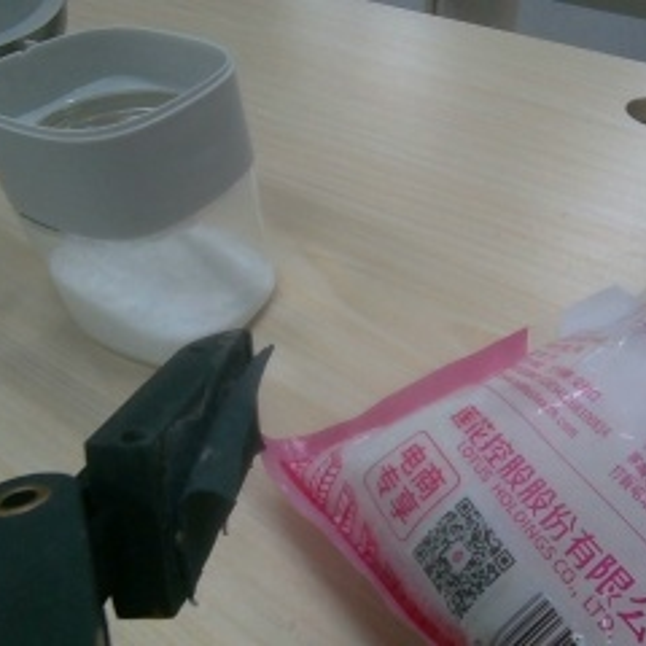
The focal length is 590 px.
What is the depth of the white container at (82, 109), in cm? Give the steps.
Real size: about 8.3 cm
Edge pixels: (2, 190), (196, 41)
Size in pixels = sqrt((196 - 2)^2 + (190 - 41)^2) = 245 px
Depth = focal length * real size / size in pixels = 590 * 8.3 / 245 = 20.0 cm
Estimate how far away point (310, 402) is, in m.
0.228
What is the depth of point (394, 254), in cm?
29.2
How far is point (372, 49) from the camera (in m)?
0.478
